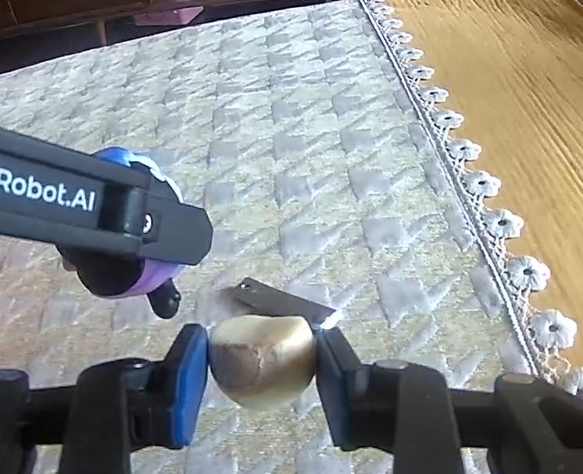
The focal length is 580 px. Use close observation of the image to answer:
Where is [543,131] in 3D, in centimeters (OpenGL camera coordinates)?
(15.7, 6.3, -33.4)

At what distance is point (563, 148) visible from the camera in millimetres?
318

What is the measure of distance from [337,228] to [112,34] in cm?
189.9

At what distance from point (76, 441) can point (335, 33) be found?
0.472 meters

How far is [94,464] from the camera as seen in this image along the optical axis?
6.5cm

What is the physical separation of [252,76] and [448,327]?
11.15 inches

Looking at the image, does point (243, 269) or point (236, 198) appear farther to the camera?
point (236, 198)

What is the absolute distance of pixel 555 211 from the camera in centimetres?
28.1

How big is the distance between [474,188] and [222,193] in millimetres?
144

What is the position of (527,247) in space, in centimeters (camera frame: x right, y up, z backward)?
(11.4, -0.6, -26.6)

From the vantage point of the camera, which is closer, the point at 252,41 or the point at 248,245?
the point at 248,245

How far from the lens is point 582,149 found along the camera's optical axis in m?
0.315

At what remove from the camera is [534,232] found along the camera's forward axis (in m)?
0.273

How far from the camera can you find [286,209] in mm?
319

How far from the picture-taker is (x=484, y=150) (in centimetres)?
32.9

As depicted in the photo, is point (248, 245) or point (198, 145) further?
point (198, 145)

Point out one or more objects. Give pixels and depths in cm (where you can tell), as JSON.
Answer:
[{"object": "toy", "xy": [132, 275]}, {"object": "pale stone", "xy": [262, 363], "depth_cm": 12.4}]

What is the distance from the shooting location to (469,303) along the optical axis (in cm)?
24.8
